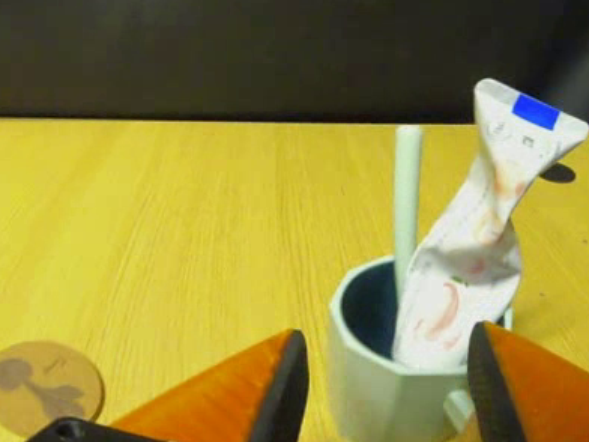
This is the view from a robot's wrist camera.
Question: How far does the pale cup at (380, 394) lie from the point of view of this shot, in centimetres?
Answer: I'd estimate 18.2 centimetres.

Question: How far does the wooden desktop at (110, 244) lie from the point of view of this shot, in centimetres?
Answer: I'd estimate 37.3 centimetres.

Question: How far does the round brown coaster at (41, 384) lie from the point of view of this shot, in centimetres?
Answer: I'd estimate 25.2 centimetres.

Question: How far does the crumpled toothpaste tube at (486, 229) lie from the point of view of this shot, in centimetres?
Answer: I'd estimate 16.0 centimetres.

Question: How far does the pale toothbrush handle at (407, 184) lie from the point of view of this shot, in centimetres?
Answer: I'd estimate 20.8 centimetres.

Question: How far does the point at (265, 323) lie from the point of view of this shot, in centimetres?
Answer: I'd estimate 31.4 centimetres.

